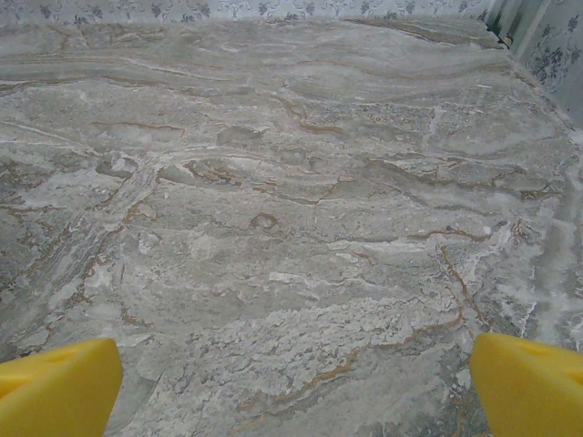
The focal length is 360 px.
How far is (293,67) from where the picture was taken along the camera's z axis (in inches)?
12.01

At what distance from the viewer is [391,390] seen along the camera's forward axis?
0.474 feet

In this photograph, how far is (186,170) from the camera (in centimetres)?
22.3

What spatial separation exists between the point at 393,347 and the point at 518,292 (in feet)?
0.236

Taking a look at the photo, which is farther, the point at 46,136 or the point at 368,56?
the point at 368,56

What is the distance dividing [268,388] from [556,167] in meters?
0.228

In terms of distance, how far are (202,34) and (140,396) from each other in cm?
32.3

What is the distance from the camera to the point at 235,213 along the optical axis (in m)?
0.202

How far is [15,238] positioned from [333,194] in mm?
176

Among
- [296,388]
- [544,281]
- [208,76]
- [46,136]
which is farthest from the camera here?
[208,76]

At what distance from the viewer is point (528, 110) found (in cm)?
27.2

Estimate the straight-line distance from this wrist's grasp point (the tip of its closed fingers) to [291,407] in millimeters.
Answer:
61

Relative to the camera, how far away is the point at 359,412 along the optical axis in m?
0.139

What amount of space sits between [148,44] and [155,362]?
29.7 cm

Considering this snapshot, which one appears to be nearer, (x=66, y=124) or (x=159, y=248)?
(x=159, y=248)

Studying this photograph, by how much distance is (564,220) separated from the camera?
0.666ft

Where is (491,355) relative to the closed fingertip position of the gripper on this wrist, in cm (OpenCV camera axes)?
(4.7, -0.2, -0.8)

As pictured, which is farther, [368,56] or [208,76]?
[368,56]

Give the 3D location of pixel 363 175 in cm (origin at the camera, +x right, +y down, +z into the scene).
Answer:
(4.5, -2.7, 22.3)

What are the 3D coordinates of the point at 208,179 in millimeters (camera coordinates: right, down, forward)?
(-52, -24, 218)

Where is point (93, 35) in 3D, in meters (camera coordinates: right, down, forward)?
(-0.191, -0.176, 0.338)

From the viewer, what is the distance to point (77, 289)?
170 millimetres

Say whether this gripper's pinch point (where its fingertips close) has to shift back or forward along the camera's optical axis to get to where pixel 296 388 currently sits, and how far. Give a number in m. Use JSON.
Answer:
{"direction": "forward", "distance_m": 0.051}

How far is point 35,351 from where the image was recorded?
5.96 inches

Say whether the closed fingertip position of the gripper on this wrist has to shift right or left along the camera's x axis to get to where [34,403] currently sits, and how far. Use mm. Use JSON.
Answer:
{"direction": "left", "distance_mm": 49}

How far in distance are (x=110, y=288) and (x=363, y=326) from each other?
122 millimetres

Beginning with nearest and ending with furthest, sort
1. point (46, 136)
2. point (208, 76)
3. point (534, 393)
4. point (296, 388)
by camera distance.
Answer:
point (534, 393)
point (296, 388)
point (46, 136)
point (208, 76)
